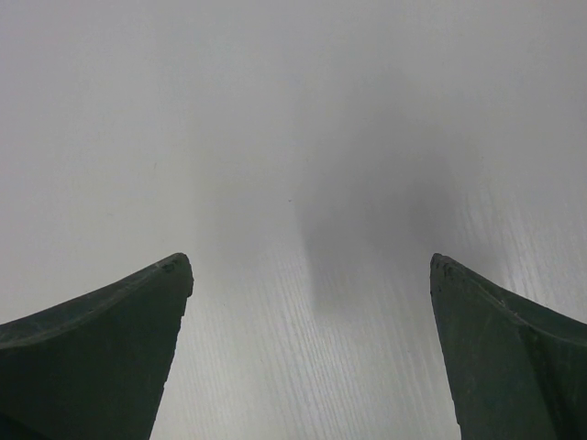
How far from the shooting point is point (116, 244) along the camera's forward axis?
0.837 feet

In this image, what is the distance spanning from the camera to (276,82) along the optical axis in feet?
0.728

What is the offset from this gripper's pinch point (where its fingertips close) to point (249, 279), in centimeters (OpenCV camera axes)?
(-2.9, 1.6, 7.4)

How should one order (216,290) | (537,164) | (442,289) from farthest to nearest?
(216,290)
(537,164)
(442,289)

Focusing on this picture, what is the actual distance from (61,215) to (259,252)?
0.145 m

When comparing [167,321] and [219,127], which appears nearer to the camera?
[167,321]

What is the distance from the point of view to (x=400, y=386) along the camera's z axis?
19.3 cm

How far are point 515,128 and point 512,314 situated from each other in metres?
0.129

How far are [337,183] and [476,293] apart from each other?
118 mm

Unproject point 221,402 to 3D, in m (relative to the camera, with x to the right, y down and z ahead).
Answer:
(-0.041, 0.104, 0.226)

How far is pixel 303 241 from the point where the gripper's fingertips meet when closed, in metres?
0.064

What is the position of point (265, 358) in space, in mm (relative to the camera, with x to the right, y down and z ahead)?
(-15, 76, 218)

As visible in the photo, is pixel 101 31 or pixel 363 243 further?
pixel 101 31

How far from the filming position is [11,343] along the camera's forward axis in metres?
0.071

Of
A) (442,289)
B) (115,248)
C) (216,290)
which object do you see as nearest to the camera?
(442,289)

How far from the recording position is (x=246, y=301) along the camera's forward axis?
224 mm

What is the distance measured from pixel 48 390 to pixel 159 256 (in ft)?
0.558

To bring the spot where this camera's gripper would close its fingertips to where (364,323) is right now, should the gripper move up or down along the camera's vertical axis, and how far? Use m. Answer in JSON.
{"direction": "down", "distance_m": 0.036}

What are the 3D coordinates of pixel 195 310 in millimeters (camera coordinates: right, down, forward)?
(-57, 53, 234)

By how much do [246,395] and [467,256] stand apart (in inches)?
5.56

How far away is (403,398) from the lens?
0.632ft

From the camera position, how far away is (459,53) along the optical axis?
18.9cm

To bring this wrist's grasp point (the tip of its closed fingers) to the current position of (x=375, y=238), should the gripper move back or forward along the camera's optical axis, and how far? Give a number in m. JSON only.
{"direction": "forward", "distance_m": 0.051}

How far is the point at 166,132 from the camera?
246 mm

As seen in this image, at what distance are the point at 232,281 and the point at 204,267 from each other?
0.066 ft

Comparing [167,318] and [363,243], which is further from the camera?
[363,243]

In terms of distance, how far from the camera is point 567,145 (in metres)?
0.171
